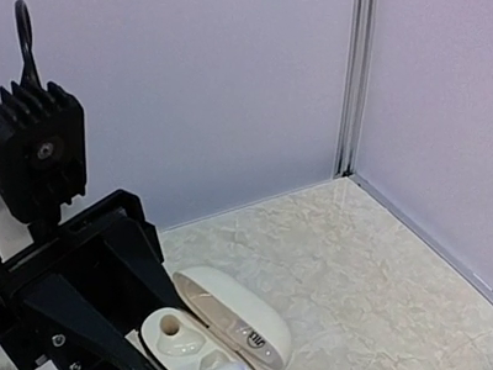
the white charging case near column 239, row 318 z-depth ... 139 millimetres
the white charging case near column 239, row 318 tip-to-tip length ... 49 millimetres
